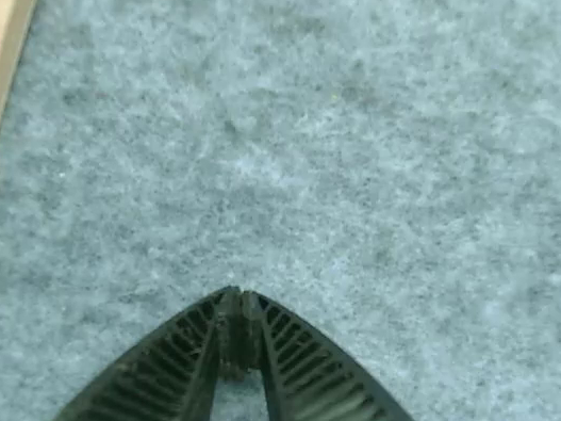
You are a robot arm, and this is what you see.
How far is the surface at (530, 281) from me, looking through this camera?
About 127 mm.

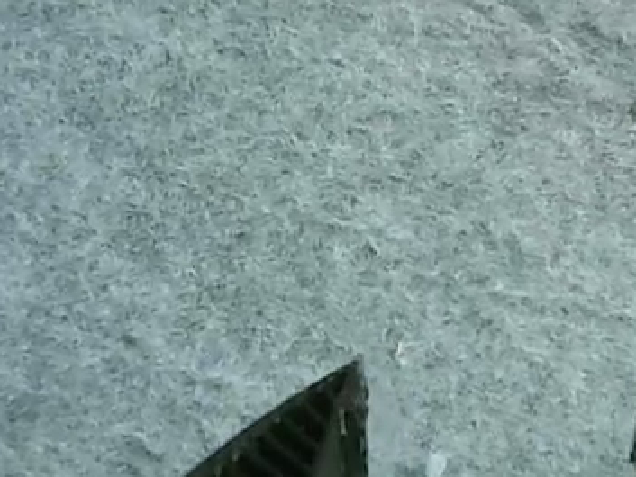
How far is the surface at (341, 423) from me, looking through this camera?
About 120 mm.

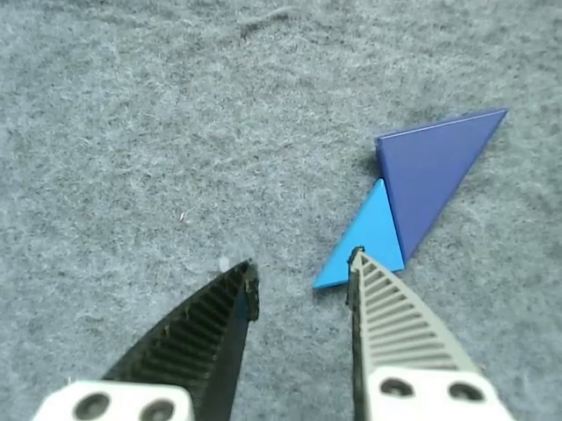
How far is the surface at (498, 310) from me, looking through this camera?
About 151 mm.

